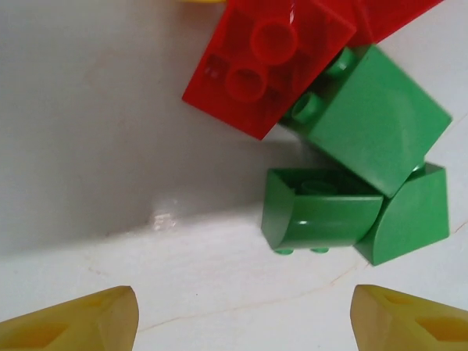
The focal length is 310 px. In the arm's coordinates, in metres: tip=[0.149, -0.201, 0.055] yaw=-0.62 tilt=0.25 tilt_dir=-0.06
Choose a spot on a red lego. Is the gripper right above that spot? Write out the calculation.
Red lego: pixel (269, 59)
Where the gripper would land: (223, 240)
Offset right in the picture ~ 0.013 m
Offset up in the picture ~ 0.070 m
Picture right, in the arm's axes = (cos(yaw), sin(yaw)) = (cos(-0.62), sin(-0.62)) = (0.814, -0.581)
Picture up, in the arm's axes = (-sin(yaw), cos(yaw)) = (0.581, 0.814)
Move = offset right * picture right + offset up * picture up = 0.013 * (0.814, -0.581) + 0.070 * (0.581, 0.814) = (0.051, 0.049) m
New position = tip + move = (0.149, -0.201) + (0.051, 0.049) = (0.200, -0.152) m
Length of the move = sqrt(0.051**2 + 0.049**2) = 0.071 m
Lined up (within 0.02 m)? 0.071 >= 0.02, so no
